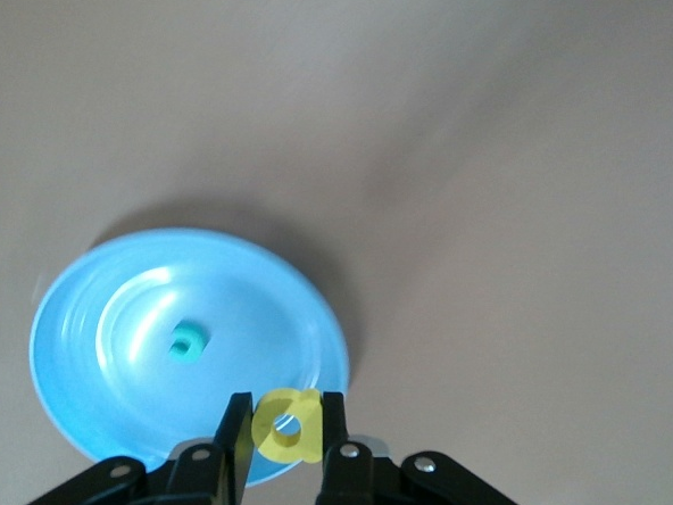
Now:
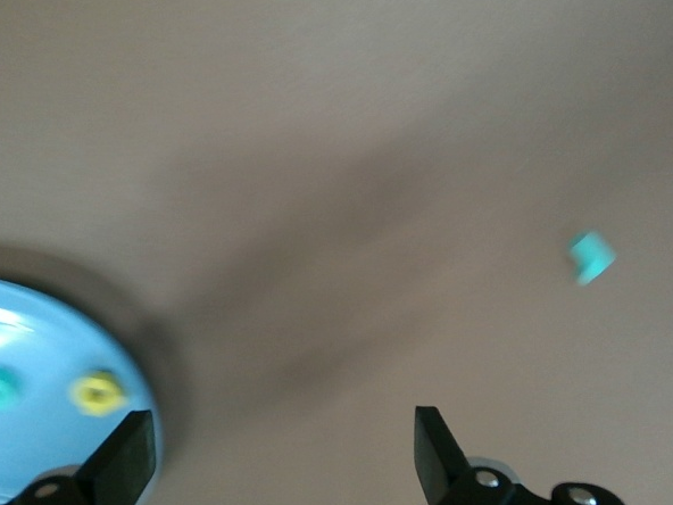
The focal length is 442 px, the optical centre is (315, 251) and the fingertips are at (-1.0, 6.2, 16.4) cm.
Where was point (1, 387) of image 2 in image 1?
[189, 338]
